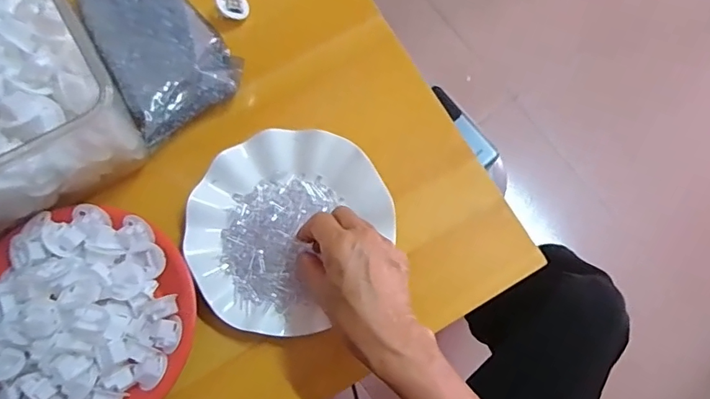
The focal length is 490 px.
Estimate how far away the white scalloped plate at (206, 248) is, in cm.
44.0
